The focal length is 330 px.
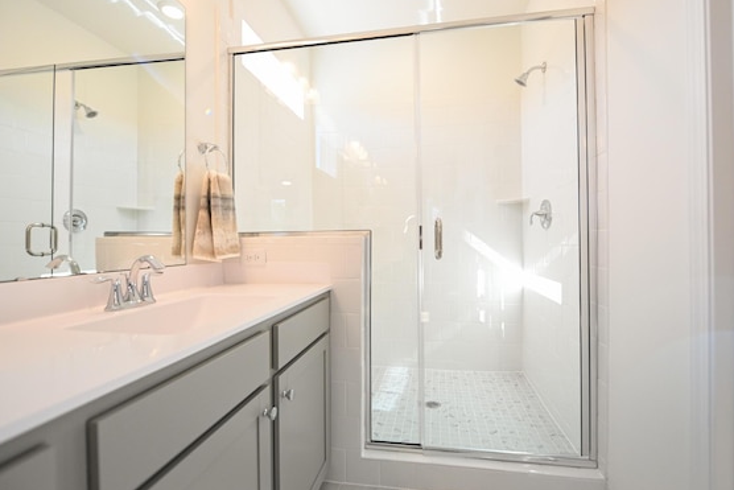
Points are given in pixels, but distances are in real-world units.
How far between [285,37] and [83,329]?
7.38ft

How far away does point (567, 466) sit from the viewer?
140 centimetres

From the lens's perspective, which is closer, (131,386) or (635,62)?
(131,386)

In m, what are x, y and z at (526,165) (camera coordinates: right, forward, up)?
(0.99, 2.03, 0.49)

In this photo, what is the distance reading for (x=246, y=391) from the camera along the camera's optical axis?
0.86 meters

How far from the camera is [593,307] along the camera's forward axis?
1.42m

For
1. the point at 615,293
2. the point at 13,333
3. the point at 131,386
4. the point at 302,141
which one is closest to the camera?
the point at 131,386

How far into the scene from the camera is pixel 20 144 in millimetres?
908

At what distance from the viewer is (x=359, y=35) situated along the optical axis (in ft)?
5.70

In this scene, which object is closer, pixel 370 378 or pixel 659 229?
pixel 659 229

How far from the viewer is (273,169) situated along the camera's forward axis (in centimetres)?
220

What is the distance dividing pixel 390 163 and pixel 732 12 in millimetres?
1739

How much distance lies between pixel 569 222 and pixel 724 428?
0.97 metres

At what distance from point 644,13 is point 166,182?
72.9 inches

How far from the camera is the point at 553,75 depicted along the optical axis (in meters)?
1.74

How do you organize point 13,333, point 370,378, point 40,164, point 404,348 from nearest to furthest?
point 13,333
point 40,164
point 370,378
point 404,348

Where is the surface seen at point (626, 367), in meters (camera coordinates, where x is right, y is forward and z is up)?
(0.97, 1.20, -0.46)

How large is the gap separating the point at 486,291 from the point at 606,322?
0.81 metres

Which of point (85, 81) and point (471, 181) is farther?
point (471, 181)

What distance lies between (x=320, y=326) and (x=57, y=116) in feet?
3.54

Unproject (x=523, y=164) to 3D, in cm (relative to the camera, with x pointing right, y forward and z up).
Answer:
(99, 205, 50)

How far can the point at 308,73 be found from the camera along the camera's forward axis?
7.61 ft

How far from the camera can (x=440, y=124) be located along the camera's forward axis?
2.18m
